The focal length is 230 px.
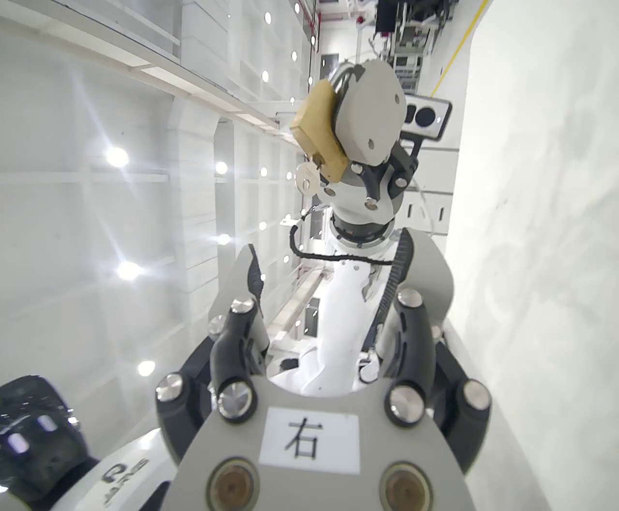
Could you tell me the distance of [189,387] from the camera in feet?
0.25

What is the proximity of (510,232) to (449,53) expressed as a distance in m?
4.52

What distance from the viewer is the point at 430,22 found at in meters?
3.84

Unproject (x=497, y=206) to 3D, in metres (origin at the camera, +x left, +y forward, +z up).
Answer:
(-0.271, 0.334, 0.053)

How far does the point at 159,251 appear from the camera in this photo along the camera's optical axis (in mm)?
3482

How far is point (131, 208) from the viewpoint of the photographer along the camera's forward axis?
299.6cm

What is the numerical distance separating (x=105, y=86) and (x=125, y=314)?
2.91 m

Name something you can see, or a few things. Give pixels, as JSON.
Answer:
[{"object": "key", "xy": [306, 180]}]

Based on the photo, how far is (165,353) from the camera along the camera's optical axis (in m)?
3.76

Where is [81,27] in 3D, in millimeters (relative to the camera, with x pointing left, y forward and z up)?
(2003, 1705, 1856)

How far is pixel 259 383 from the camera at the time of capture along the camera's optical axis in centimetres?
6.9

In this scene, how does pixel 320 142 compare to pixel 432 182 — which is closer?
pixel 320 142

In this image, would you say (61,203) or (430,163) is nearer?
(430,163)

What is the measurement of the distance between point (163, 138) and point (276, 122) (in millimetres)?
2341

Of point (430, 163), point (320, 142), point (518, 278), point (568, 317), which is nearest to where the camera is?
point (320, 142)

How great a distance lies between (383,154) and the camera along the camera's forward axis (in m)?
0.16

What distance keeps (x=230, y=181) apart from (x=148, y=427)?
14.720 feet

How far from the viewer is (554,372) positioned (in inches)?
7.56
